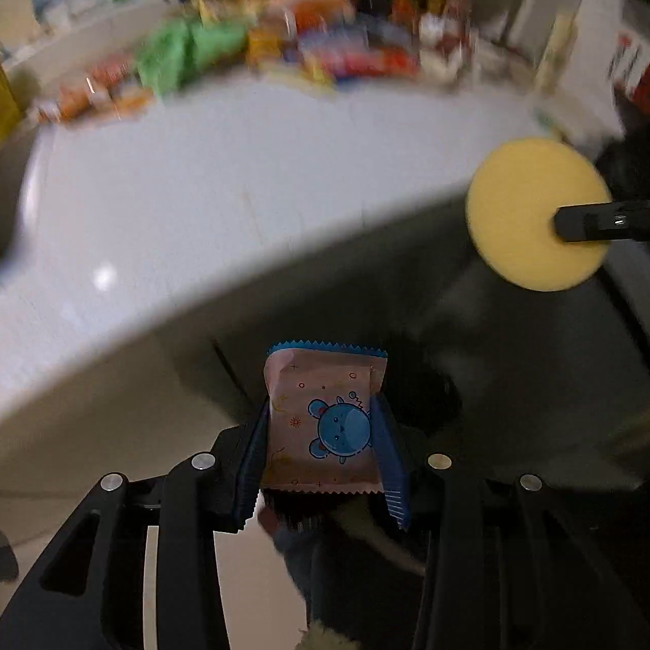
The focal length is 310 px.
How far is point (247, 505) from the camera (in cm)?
6.8
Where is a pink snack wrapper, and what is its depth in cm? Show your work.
Location: (319, 439)
Endpoints: (269, 417), (369, 420)
Apparent size = √((369 - 269)² + (420 - 417)²) = 100 px
Physical size ≈ 3.4 cm
Distance = focal length × physical size / apparent size = 310 × 3.4 / 100 = 10.5 cm
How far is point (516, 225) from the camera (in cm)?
13.2
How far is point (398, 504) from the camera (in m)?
0.066
